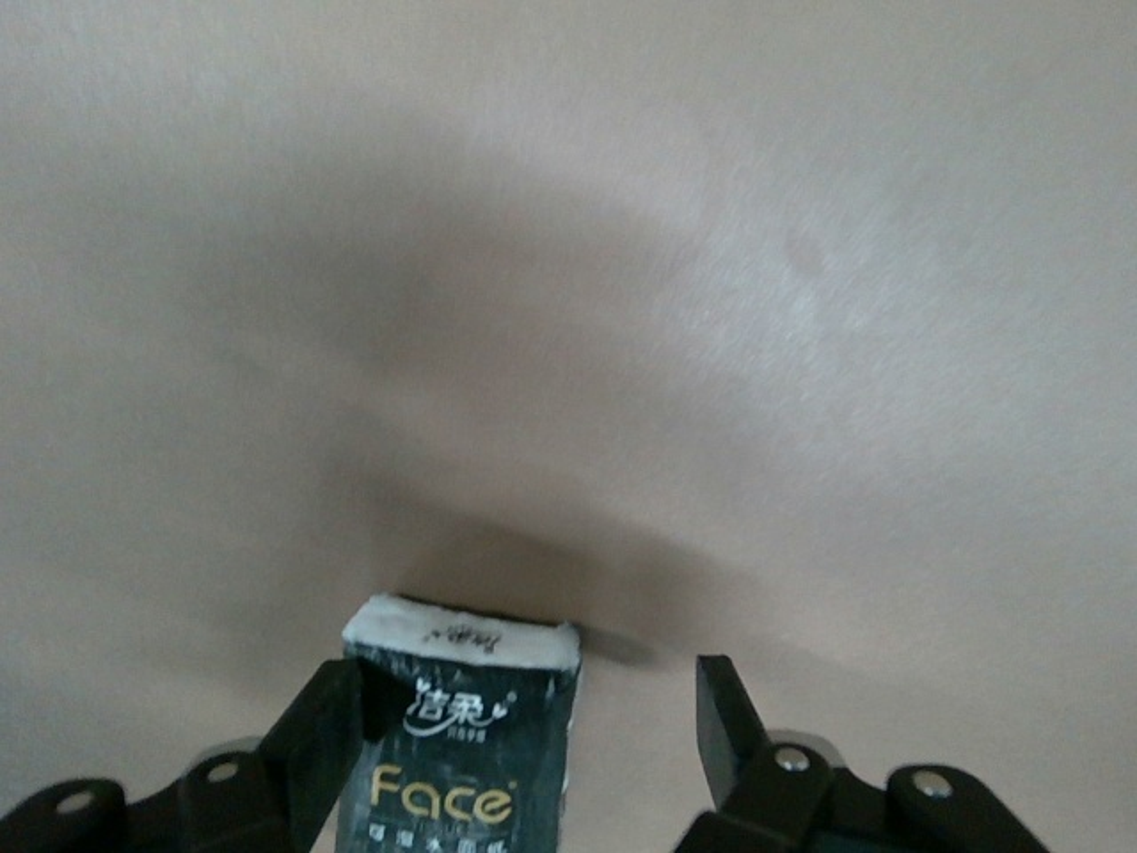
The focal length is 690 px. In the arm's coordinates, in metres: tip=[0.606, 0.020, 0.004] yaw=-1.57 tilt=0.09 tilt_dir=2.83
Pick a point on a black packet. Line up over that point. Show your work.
Black packet: pixel (464, 777)
Spot straight below the gripper: (527, 679)
Offset right in the image ≈ -0.012 m
Offset up in the image ≈ -0.010 m
Image right, in the arm's axes = (cos(yaw), sin(yaw)) = (cos(-1.57), sin(-1.57)) = (0.001, -1.000)
Image up, in the arm's axes = (-sin(yaw), cos(yaw)) = (1.000, 0.001)
Move = offset right * image right + offset up * image up = -0.012 * (0.001, -1.000) + (-0.010) * (1.000, 0.001) = (-0.010, 0.012) m
Goal = tip + move = (0.606, 0.020) + (-0.010, 0.012) = (0.596, 0.032) m
Length of the move = sqrt((-0.010)^2 + 0.012^2) = 0.016 m
Lined up before the move (within 0.02 m)? 0.016 < 0.02, so yes
